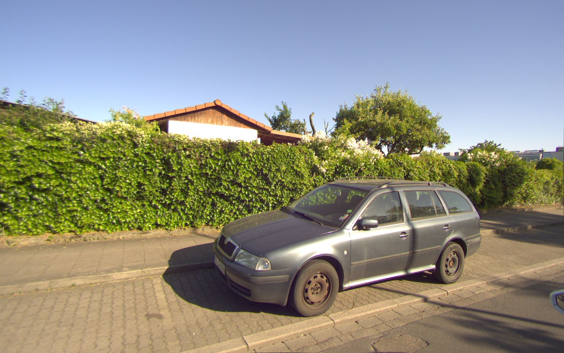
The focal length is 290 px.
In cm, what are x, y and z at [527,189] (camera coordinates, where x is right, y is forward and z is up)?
(1142, 1355, -48)

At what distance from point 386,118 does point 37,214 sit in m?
10.9

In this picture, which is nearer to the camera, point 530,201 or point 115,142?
point 115,142

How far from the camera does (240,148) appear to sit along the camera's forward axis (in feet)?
21.2

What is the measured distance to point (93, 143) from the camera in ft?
17.3

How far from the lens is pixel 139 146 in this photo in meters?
5.64

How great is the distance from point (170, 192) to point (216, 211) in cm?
107

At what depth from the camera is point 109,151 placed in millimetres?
5325

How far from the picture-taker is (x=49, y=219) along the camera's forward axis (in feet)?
16.6

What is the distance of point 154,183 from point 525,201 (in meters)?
16.5

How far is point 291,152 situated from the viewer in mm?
7049

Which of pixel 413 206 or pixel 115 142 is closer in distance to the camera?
pixel 413 206

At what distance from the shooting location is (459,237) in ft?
15.2

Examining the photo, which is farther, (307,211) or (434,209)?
(434,209)

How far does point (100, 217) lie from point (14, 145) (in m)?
1.71

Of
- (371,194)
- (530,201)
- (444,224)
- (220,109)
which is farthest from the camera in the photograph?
(530,201)

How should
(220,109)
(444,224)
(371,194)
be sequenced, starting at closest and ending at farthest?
(371,194) → (444,224) → (220,109)

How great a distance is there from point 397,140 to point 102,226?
1227 cm

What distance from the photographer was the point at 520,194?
13673mm

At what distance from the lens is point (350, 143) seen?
8238 mm

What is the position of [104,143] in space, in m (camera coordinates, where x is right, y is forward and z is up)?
(-3.34, 5.37, 0.63)

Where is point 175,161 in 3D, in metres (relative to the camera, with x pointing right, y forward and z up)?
(-2.20, 5.85, 0.33)

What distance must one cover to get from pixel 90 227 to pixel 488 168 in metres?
13.5
